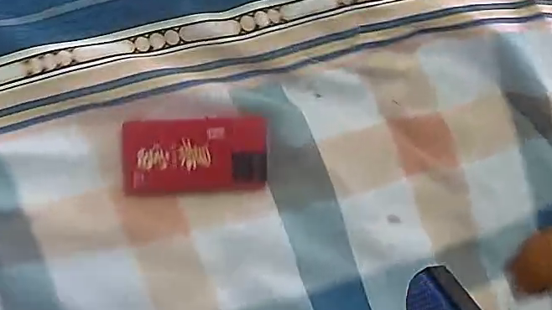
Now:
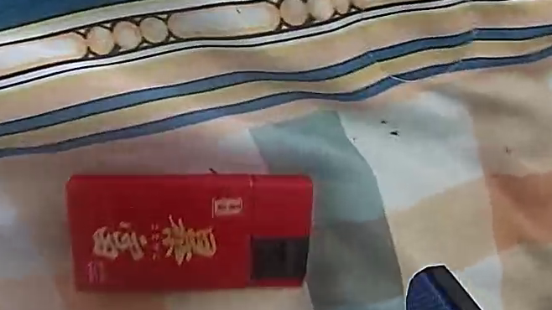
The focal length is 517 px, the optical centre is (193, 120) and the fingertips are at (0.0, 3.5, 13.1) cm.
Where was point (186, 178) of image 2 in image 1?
[191, 120]
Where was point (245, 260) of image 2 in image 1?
[228, 166]
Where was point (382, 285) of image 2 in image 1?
[321, 191]
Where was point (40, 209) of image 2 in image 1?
[104, 144]
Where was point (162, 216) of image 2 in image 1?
[178, 140]
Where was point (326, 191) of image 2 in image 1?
[275, 125]
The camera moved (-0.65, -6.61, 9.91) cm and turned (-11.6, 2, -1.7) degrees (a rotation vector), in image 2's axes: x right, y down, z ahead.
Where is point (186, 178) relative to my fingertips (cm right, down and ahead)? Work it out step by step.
In image 1: (191, 120)
Lens distortion: small
Corrected for the turn = (191, 120) rotated by (11.6, -2, 1.7) degrees = (174, 14)
Shift in y = 14 - 178 = -164 px
Pixels from centre = 14 - 120 = -106 px
Depth = (focal length × move down - pixels from centre × move ahead) / shift = (517 × (-6.61) - (-106) × 9.91) / (-164) = (-3417.37 - (-1050.46)) / (-164) = -2366.91 / (-164) = 14.4 cm
Right of the camera = (x - centre x) × depth / focal length = (186 - 193) × 14.4 / 517 = -0.2 cm
Down from the camera = (y - centre y) × depth / focal length = (178 - 120) × 14.4 / 517 = 1.6 cm
Offset = (right, down, depth) - fingertips = (-0.2, 1.6, 14.4) - (0.0, 3.5, 13.1) = (-0.2, -1.9, 1.3) cm
Between the fingers? no
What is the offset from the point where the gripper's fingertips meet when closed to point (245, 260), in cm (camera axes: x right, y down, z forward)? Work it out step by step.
In image 1: (228, 166)
Lens distortion: small
Corrected for the turn = (228, 166) rotated by (11.6, -2, 1.7) degrees = (210, 62)
Shift in y = 62 - 260 = -198 px
Pixels from centre = 62 - 120 = -58 px
Depth = (focal length × move down - pixels from centre × move ahead) / shift = (517 × (-6.61) - (-58) × 9.91) / (-198) = (-3417.37 - (-574.78)) / (-198) = -2842.59 / (-198) = 14.4 cm
Right of the camera = (x - centre x) × depth / focal length = (245 - 193) × 14.4 / 517 = 1.4 cm
Down from the camera = (y - centre y) × depth / focal length = (260 - 120) × 14.4 / 517 = 3.9 cm
Offset = (right, down, depth) - fingertips = (1.4, 3.9, 14.4) - (0.0, 3.5, 13.1) = (1.4, 0.4, 1.3) cm
Between the fingers? maybe
